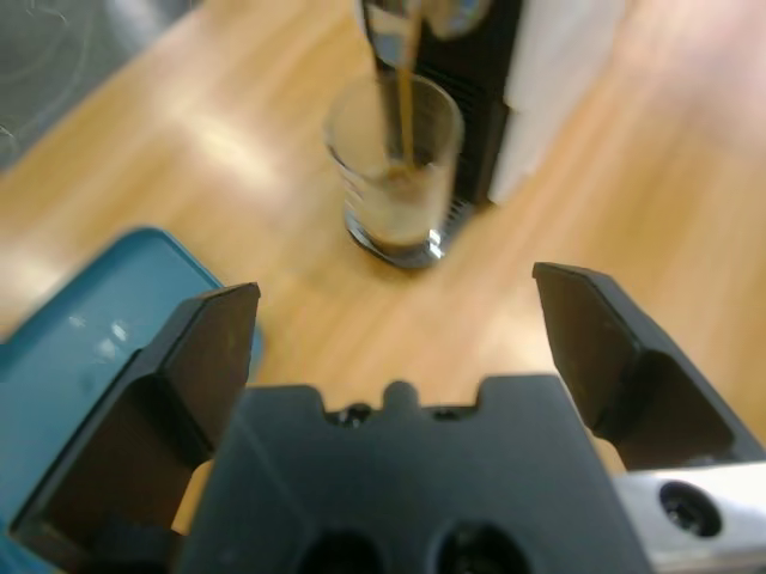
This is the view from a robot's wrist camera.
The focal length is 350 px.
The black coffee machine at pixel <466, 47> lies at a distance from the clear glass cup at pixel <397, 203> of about 81 mm.
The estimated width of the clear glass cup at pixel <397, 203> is 67 mm.
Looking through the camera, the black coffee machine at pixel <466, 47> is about 172 mm away.
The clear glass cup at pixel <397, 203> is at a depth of 201 mm.
